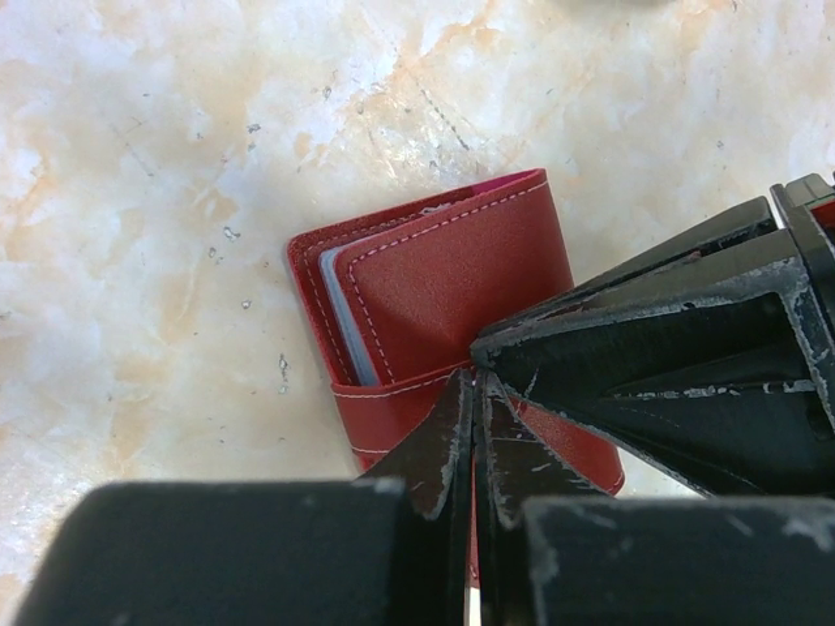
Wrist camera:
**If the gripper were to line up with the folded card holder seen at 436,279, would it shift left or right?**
left

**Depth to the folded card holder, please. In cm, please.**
approx. 14.9 centimetres

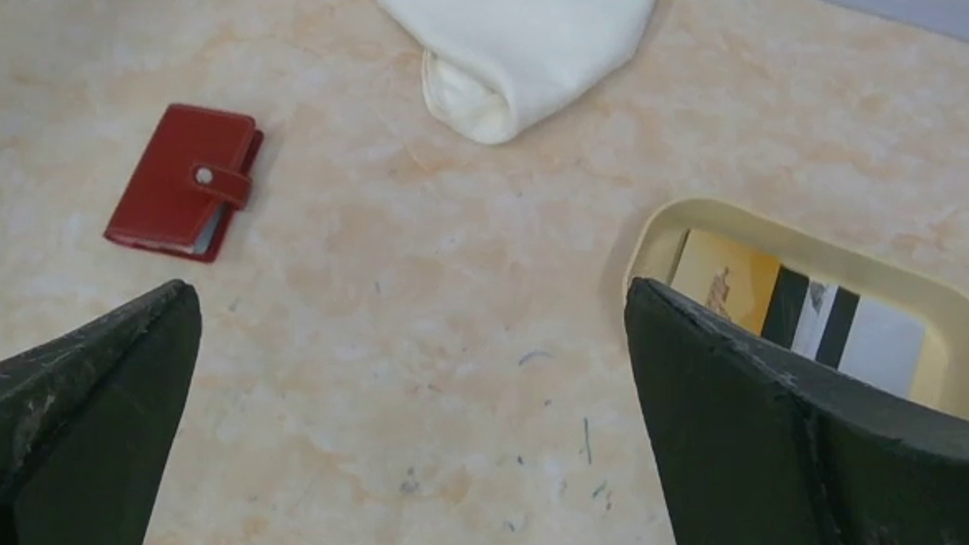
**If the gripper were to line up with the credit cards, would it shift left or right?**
right

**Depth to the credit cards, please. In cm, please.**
approx. 40.8 centimetres

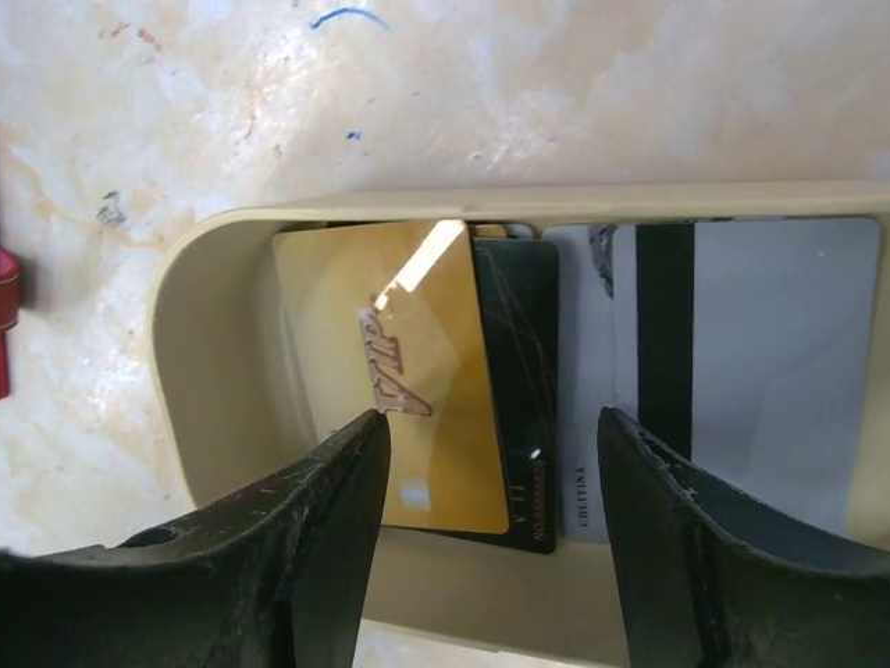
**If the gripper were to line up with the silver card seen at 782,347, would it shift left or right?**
right

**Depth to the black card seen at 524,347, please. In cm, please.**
approx. 14.1 centimetres

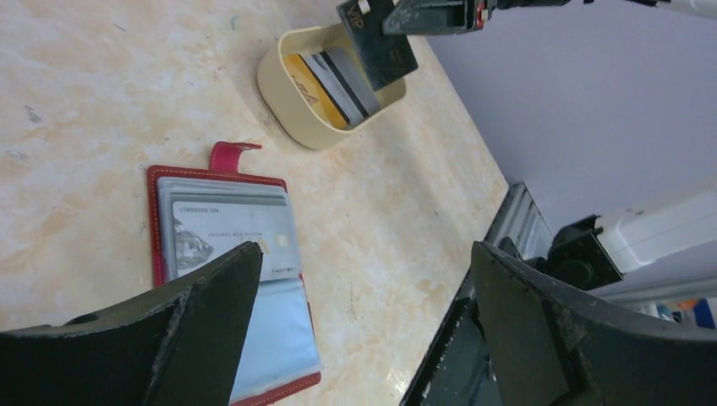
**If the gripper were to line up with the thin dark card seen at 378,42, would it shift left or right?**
right

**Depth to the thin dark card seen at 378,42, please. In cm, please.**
approx. 34.8 centimetres

